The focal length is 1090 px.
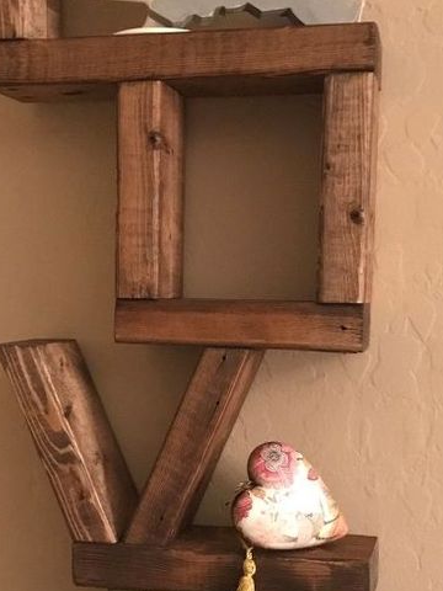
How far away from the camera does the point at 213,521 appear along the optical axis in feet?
3.65

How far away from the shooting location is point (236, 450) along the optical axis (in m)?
1.10

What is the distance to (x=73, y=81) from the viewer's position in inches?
39.9

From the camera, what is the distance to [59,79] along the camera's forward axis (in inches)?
40.0

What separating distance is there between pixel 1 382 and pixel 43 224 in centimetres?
17

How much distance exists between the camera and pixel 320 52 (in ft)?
3.20

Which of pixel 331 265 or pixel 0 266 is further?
pixel 0 266

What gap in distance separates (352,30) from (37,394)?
1.43 ft

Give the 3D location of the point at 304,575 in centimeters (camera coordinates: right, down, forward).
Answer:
(8, 25, 98)

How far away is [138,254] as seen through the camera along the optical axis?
1.00m

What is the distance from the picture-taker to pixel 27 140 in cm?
115

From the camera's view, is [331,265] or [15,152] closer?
[331,265]

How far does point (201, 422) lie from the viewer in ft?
3.30

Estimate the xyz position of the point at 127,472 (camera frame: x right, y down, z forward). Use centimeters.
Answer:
(-10, 18, 111)

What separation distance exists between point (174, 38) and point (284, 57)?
0.34 ft

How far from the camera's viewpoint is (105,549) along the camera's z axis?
1021 mm

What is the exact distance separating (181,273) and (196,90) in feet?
0.61

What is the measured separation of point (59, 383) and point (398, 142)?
40 centimetres

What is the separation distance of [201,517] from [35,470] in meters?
0.19

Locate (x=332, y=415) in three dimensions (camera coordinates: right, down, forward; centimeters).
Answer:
(11, 12, 108)
